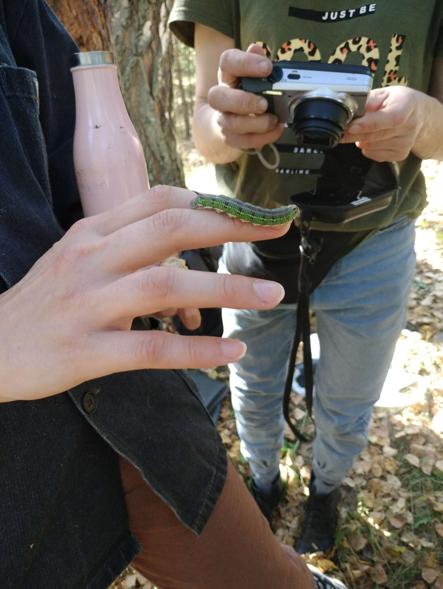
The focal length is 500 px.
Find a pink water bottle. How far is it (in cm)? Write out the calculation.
Pixel: (103, 136)
Edge pixels: (92, 51), (113, 205)
Apparent size = √((113 - 92)² + (205 - 51)²) = 155 px
True size ≈ 15.8 cm
Distance from the camera = focal length · true size / apparent size = 500 · 15.8 / 155 = 51.0 cm
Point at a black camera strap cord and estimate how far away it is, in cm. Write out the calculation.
Pixel: (302, 330)
Edge pixels: (297, 436), (307, 218)
Apparent size = √((307 - 297)² + (436 - 218)²) = 218 px
True size ≈ 30.7 cm
Distance from the camera = focal length · true size / apparent size = 500 · 30.7 / 218 = 70.4 cm
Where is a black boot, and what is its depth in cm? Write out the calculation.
Pixel: (318, 520)
Edge pixels: (311, 552), (313, 472)
Apparent size = √((313 - 311)² + (552 - 472)²) = 80 px
True size ≈ 14.8 cm
Distance from the camera = focal length · true size / apparent size = 500 · 14.8 / 80 = 92.5 cm
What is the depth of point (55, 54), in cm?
56.2
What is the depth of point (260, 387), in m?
0.839
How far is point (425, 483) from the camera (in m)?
1.024
